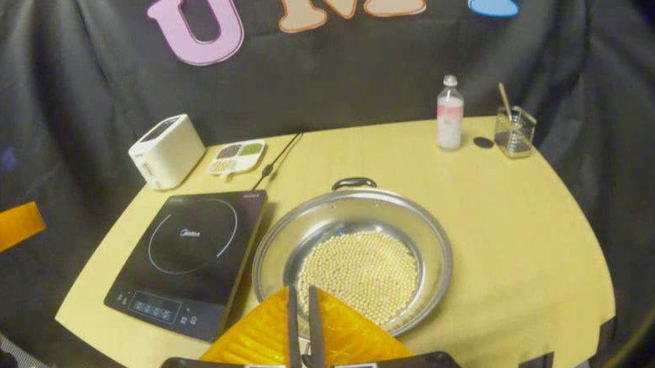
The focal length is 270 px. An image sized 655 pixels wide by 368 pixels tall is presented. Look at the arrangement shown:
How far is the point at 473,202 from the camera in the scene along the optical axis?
0.46m

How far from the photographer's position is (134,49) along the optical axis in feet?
1.80

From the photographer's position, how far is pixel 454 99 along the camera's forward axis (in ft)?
1.68

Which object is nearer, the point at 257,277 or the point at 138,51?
the point at 257,277

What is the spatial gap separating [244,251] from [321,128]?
48.8 cm

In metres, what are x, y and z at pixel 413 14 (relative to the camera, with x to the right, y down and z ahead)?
(0.219, -0.451, 0.492)

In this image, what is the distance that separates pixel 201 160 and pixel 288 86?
0.37 metres

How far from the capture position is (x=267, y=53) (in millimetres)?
598

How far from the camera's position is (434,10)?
0.47 meters

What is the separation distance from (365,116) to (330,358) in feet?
2.32

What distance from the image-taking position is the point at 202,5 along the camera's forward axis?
19.25 inches

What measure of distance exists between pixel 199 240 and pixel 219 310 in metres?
0.16

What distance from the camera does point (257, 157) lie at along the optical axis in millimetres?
706

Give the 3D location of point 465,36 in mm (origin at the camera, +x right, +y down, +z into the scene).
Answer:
(360, -413, 510)

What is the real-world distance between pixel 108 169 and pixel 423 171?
0.96 meters

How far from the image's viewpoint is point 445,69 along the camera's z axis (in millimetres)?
587

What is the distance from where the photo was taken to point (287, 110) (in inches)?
28.32

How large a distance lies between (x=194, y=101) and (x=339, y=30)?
0.47m

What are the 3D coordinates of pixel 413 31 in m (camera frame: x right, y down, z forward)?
(0.220, -0.413, 0.525)

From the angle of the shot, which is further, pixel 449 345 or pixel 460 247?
pixel 460 247

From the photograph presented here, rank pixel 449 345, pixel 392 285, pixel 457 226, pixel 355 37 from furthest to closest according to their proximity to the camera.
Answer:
1. pixel 355 37
2. pixel 457 226
3. pixel 392 285
4. pixel 449 345

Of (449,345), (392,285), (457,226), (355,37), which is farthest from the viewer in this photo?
(355,37)
